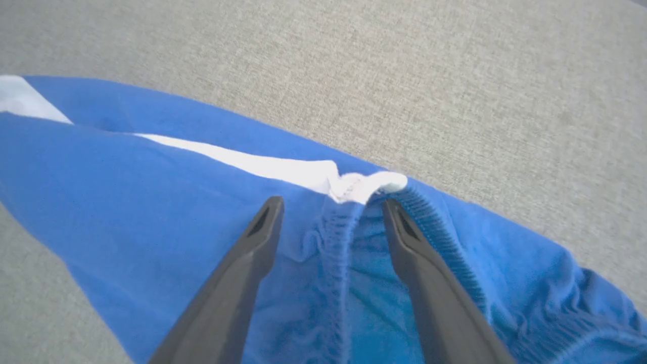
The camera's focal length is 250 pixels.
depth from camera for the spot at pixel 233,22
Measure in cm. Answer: 16
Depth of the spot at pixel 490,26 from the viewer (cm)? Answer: 16
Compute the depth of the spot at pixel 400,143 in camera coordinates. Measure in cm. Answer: 14
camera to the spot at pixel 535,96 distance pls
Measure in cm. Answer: 14
